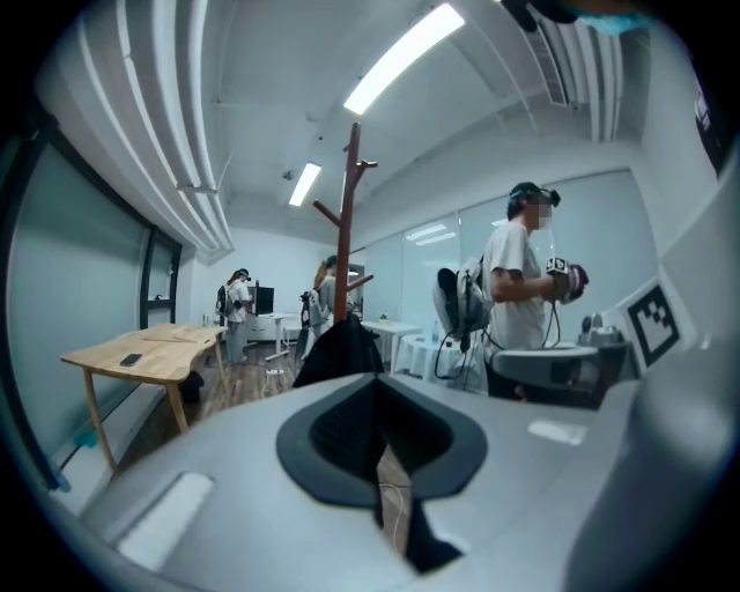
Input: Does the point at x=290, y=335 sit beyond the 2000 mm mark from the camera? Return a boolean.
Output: true
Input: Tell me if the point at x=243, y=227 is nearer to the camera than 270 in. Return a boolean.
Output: true
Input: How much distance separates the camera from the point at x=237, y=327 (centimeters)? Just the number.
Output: 241.7
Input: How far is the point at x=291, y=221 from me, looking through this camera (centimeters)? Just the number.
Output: 419.9
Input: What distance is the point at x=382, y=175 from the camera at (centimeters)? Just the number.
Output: 315.2
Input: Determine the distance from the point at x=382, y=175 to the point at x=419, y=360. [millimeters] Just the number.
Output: 3413
